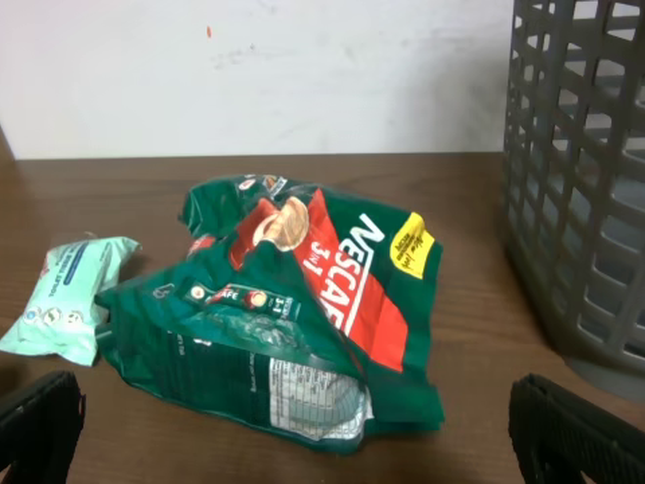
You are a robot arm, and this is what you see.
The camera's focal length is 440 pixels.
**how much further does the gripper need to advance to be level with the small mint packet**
0.193 m

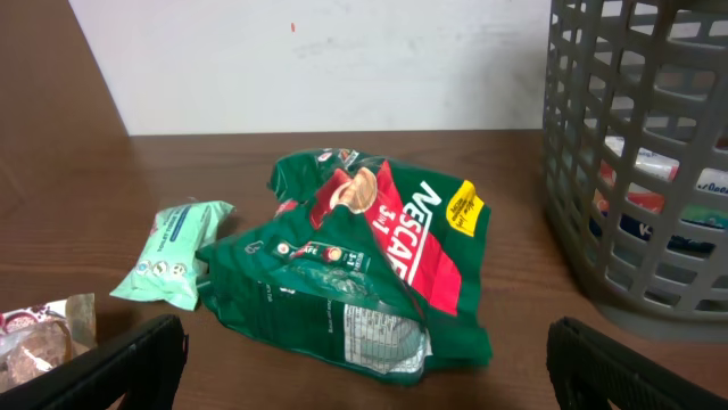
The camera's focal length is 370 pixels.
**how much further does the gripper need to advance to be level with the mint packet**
0.192 m

